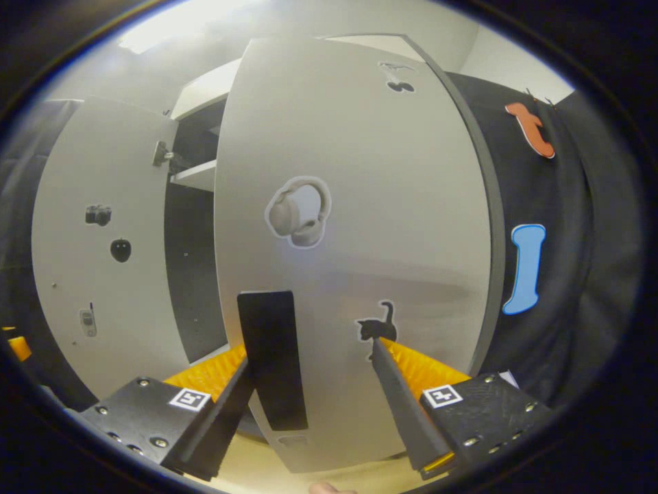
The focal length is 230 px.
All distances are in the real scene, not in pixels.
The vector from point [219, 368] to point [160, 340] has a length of 288 millimetres.
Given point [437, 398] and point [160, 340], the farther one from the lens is point [160, 340].
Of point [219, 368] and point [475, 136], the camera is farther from point [475, 136].
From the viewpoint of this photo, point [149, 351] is 223 millimetres away.
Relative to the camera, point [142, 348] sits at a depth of 212 millimetres.
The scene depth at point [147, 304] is 249 millimetres.
